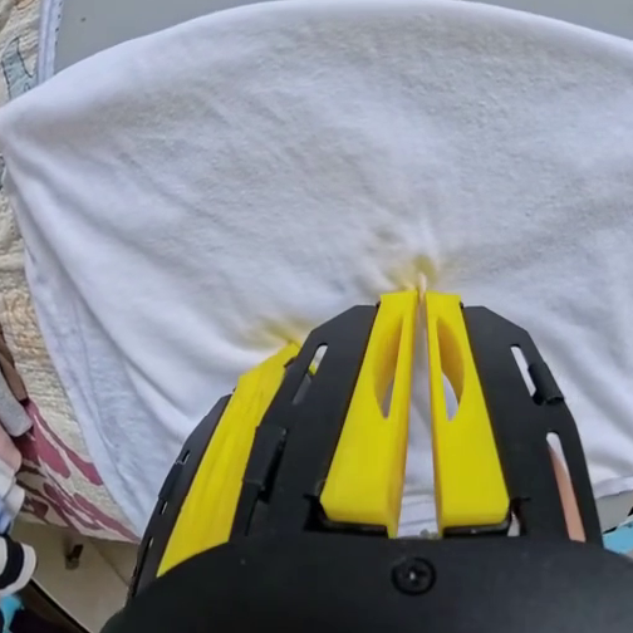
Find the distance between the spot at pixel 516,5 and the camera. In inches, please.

4.9 inches

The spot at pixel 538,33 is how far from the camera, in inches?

4.6 inches

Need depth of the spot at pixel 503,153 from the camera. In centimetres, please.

14.8 centimetres

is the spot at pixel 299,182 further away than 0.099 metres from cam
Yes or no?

yes

